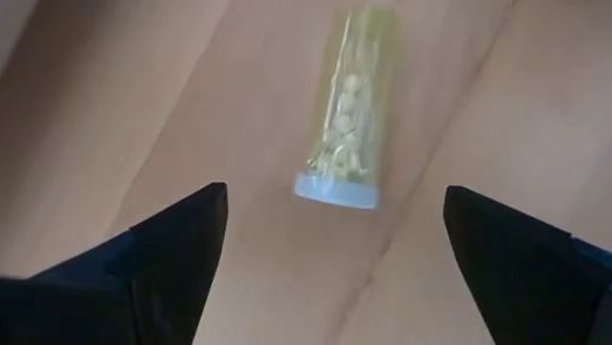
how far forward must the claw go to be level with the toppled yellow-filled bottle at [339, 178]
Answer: Around 2.7 cm to go.
